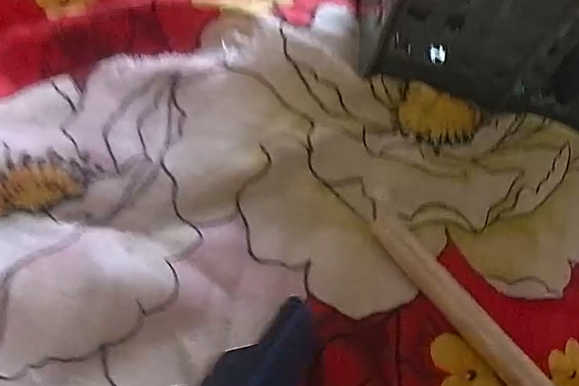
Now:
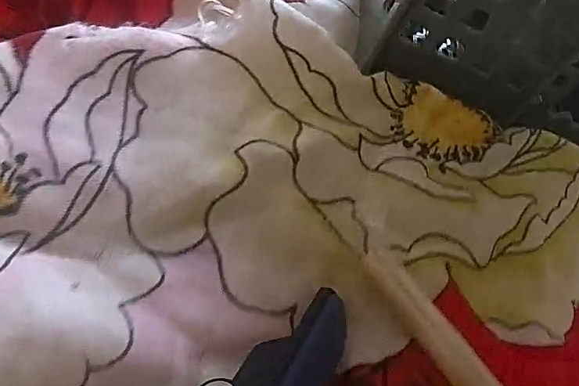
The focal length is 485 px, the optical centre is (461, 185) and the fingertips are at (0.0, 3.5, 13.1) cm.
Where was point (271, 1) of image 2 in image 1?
[280, 30]
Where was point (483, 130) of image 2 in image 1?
[471, 116]
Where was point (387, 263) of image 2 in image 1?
[394, 228]
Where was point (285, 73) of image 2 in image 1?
[298, 84]
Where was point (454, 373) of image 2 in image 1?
[459, 322]
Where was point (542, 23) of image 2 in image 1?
[511, 20]
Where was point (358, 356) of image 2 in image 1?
[373, 305]
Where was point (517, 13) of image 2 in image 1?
[488, 15]
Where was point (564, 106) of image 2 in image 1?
[548, 92]
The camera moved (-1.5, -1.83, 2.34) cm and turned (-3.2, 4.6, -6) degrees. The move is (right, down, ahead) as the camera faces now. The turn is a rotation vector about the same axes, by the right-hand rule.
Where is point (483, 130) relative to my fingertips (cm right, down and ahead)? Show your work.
Same point in image 1: (471, 116)
Lens distortion: small
Corrected for the turn = (471, 116) rotated by (3.2, -4.6, 6) degrees = (441, 87)
Shift in y = 87 - 130 = -43 px
Pixels from centre = 87 - 185 = -98 px
Depth = (focal length × move down - pixels from centre × move ahead) / shift = (485 × (-1.83) - (-98) × 2.34) / (-43) = (-887.55 - (-229.32)) / (-43) = -658.23 / (-43) = 15.3 cm
Right of the camera = (x - centre x) × depth / focal length = (483 - 461) × 15.3 / 485 = 0.7 cm
Down from the camera = (y - centre y) × depth / focal length = (130 - 185) × 15.3 / 485 = -1.7 cm
From the fingertips = (right, down, depth) - fingertips = (0.7, -1.7, 15.3) - (0.0, 3.5, 13.1) = (0.7, -5.2, 2.2) cm
If I closed now, would that point be between the fingertips? no
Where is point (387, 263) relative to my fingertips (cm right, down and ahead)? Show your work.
Same point in image 1: (394, 228)
Lens distortion: small
Corrected for the turn = (394, 228) rotated by (3.2, -4.6, 6) degrees = (351, 192)
Shift in y = 192 - 263 = -71 px
Pixels from centre = 192 - 185 = 7 px
Depth = (focal length × move down - pixels from centre × move ahead) / shift = (485 × (-1.83) - 7 × 2.34) / (-71) = (-887.55 - 16.38) / (-71) = -903.93 / (-71) = 12.7 cm
Right of the camera = (x - centre x) × depth / focal length = (387 - 461) × 12.7 / 485 = -1.9 cm
Down from the camera = (y - centre y) × depth / focal length = (263 - 185) × 12.7 / 485 = 2.0 cm
From the fingertips = (right, down, depth) - fingertips = (-1.9, 2.0, 12.7) - (0.0, 3.5, 13.1) = (-1.9, -1.5, -0.4) cm
If I closed now, would that point be between the fingertips? maybe
